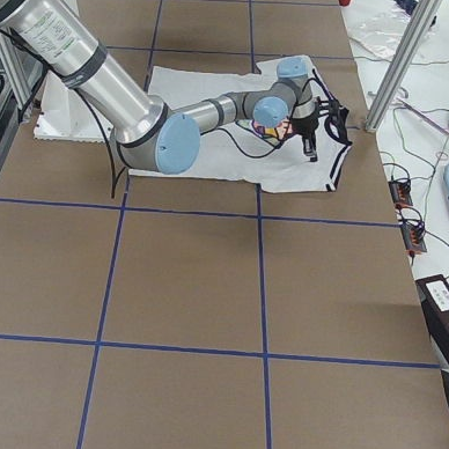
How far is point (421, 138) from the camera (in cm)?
157.6
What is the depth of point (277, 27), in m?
1.817
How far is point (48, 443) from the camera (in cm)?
90.1
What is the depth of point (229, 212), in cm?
125.3
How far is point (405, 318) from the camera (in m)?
1.060
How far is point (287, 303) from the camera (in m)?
1.087
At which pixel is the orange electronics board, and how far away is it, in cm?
(402, 194), 138.0 cm
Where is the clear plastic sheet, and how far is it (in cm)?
(381, 36), 196.0 cm
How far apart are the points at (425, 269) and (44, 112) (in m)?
1.310
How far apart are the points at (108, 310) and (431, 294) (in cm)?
85.2
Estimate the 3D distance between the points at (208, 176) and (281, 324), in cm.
50.8
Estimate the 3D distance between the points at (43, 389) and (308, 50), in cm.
155.3
